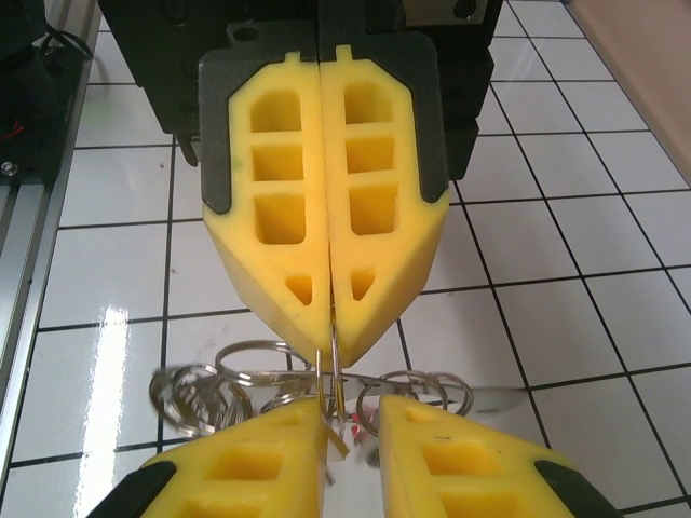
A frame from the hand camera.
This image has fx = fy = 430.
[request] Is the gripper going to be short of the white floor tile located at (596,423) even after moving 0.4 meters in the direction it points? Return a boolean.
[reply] false
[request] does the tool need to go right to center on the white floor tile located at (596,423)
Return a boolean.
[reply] true
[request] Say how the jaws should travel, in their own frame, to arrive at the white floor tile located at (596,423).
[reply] right by 0.210 meters, then down by 0.208 meters, then forward by 0.192 meters
